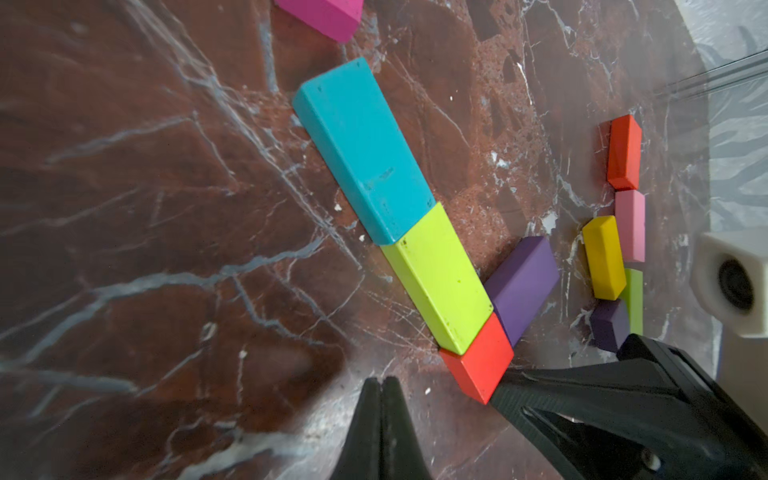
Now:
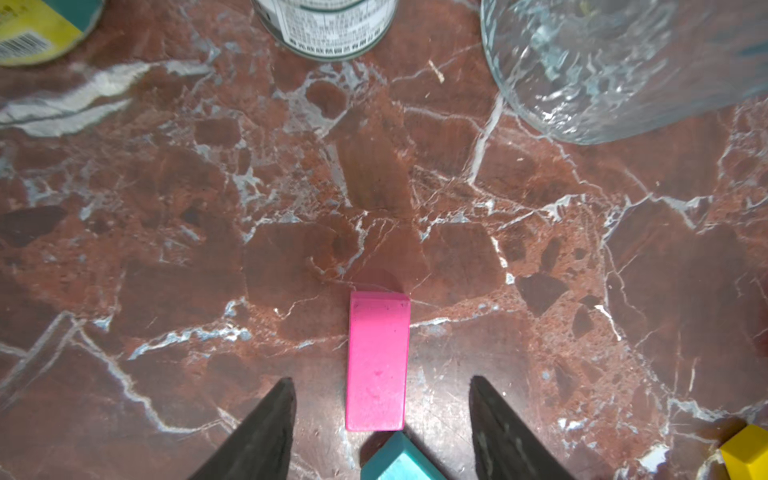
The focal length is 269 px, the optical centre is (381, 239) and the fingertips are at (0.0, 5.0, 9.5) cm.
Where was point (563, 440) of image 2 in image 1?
[494, 174]
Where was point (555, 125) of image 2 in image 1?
out of view
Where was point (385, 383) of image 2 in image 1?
out of view
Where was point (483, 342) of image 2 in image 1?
[436, 31]
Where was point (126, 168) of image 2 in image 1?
out of view
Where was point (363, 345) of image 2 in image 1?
out of view
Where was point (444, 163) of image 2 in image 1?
out of view
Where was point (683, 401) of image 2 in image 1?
[564, 181]
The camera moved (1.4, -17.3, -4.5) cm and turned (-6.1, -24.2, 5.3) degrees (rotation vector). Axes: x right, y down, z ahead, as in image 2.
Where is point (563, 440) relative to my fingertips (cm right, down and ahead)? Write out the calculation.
In image 1: (494, 174)
Lens distortion: small
With the camera's turn undone = (494, 174) rotated by (6.1, 24.2, -5.3) degrees = (667, 92)
Shift in y = 92 − 440 = -348 px
Pixels from centre = 92 − 239 = -147 px
Depth = (focal length × move down − pixels from centre × move ahead) ÷ shift = (269 × (-17.3) − (-147) × (-4.5)) ÷ (-348) = (-4653.7 − 661.5) ÷ (-348) = -5315.2 ÷ (-348) = 15.3 cm
Right of the camera ≈ 10.4 cm
Down from the camera ≈ 10.7 cm
Offset = (right, down, depth) − fingertips = (10.4, 10.7, 15.3) − (0.0, 5.0, 9.5) = (10.4, 5.7, 5.8) cm
Between the fingers? no
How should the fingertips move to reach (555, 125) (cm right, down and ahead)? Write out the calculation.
In image 1: out of view, so can't triangulate
Depth by eye ≈ 13.8 cm
Right of the camera ≈ 8.9 cm
Down from the camera ≈ -5.5 cm
Offset = (right, down, depth) − fingertips = (8.9, -5.5, 13.8) − (0.0, 5.0, 9.5) = (8.9, -10.5, 4.3) cm
Between the fingers? no
